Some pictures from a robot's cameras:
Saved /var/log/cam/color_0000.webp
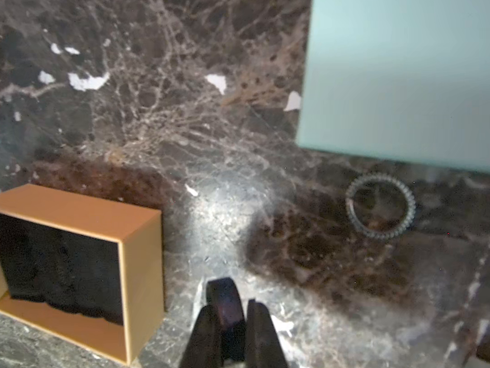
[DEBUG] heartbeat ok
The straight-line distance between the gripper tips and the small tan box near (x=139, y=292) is 3.8cm.
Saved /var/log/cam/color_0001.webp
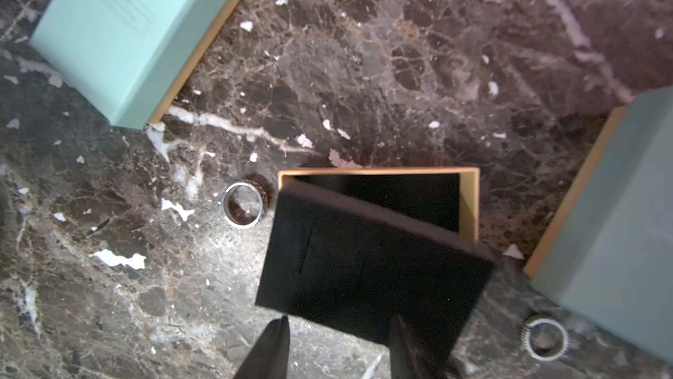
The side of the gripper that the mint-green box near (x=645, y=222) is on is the right.
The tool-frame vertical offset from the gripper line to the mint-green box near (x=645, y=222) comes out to 3.4cm up.
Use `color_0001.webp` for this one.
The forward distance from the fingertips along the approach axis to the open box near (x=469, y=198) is 3.4cm.
